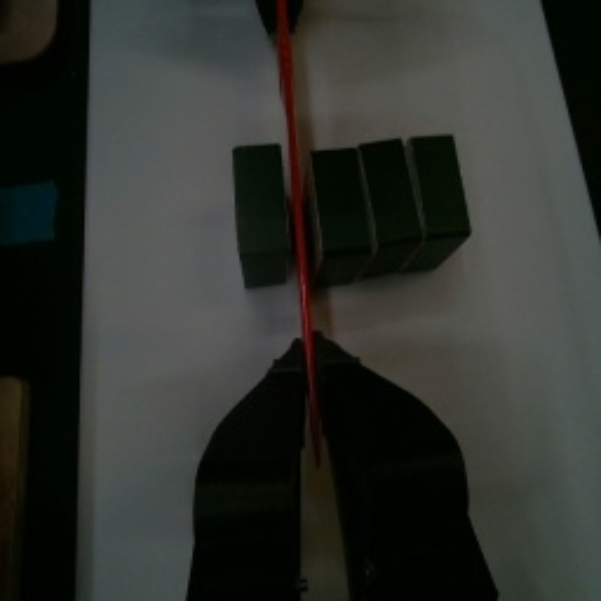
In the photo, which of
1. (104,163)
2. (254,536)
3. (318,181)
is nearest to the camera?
(254,536)

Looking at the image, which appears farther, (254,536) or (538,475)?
(538,475)

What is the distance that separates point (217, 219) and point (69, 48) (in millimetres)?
111

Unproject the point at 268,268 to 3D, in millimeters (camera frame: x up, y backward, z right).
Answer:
(11, -158, -11)

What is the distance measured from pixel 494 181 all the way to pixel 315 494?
0.161 metres

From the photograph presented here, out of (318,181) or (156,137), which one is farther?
(156,137)

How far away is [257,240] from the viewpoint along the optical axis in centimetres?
14.3

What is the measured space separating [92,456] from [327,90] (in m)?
0.184

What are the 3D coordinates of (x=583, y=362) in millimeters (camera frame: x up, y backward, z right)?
(-24, -191, 153)

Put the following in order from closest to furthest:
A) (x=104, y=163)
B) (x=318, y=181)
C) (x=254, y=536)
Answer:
(x=254, y=536), (x=318, y=181), (x=104, y=163)

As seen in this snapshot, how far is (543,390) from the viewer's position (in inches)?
7.33

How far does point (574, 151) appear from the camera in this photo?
0.215 meters

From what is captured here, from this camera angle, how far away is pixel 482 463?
17.6cm

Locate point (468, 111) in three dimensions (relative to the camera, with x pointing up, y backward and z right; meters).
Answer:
(0.085, -0.213, 0.102)

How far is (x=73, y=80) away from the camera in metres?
0.194

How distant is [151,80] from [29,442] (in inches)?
5.78

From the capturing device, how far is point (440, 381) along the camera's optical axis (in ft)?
0.596

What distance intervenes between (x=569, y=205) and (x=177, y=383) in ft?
0.746

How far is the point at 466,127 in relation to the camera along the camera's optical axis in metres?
0.211

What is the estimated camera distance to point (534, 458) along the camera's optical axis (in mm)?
179

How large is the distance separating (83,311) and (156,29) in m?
0.124

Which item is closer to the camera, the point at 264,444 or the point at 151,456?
the point at 264,444

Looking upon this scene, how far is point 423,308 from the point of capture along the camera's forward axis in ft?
0.616
